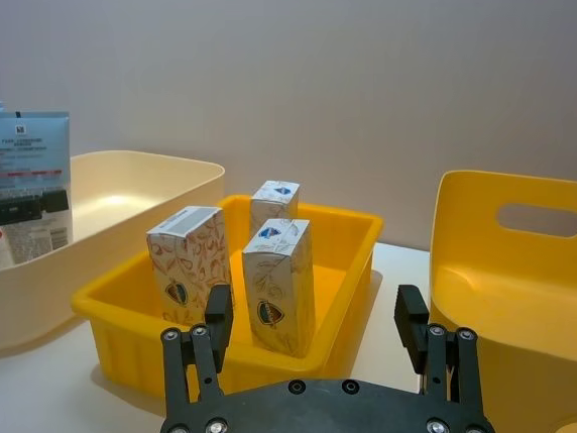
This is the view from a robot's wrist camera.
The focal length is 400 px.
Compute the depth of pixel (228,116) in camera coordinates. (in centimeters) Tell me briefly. The estimated depth of pixel (228,116) from the camera is 55.0 cm.
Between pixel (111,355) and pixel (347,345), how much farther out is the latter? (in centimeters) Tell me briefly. In this image, pixel (347,345) is behind pixel (111,355) by roughly 5.1 cm.
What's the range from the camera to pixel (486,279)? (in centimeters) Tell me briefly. In this image, the depth of pixel (486,279) is roughly 43.8 cm.
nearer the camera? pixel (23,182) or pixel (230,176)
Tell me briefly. Measured from the camera, the closer of pixel (23,182) and pixel (230,176) is pixel (23,182).
